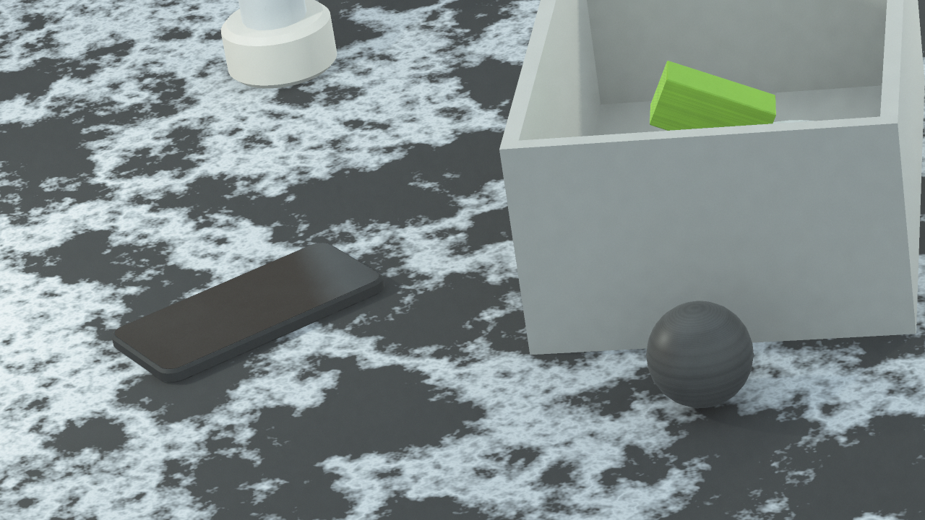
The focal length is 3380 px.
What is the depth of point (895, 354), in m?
1.707
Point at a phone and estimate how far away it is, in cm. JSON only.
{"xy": [246, 312], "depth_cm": 182.7}
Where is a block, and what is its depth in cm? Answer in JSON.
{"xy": [707, 101], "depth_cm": 174.2}
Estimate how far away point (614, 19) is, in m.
1.981
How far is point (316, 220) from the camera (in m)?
1.932
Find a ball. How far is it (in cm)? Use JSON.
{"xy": [699, 354], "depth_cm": 165.4}
